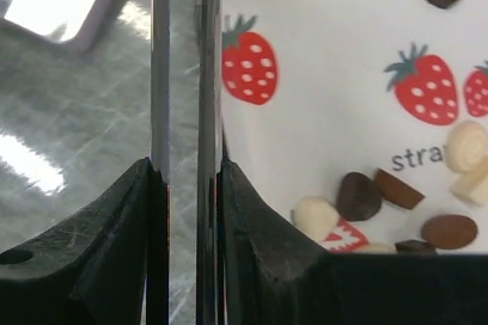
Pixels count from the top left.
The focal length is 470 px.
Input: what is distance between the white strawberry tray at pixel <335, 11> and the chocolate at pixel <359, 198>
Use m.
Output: 0.132m
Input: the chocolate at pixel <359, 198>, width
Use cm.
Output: 3.0cm
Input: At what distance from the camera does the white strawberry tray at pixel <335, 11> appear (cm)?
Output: 33.5cm
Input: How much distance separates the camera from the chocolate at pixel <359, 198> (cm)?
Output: 31.4cm
